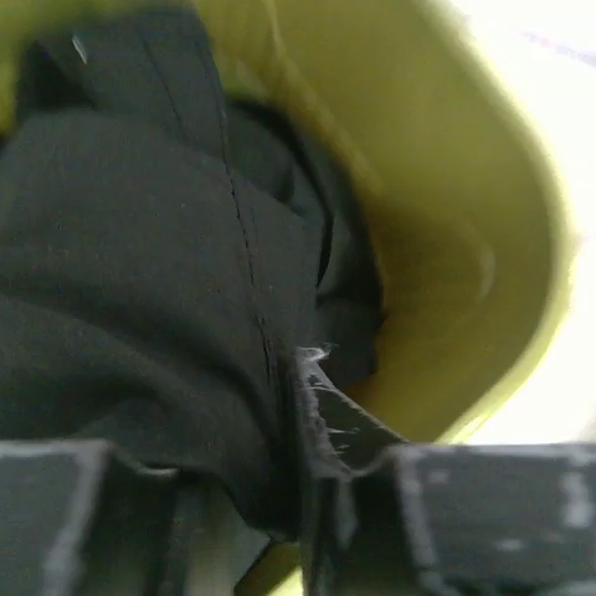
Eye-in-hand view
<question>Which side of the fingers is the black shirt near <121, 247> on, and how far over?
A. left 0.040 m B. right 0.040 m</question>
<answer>A. left 0.040 m</answer>
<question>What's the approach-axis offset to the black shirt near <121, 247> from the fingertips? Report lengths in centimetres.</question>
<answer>1.5 cm</answer>
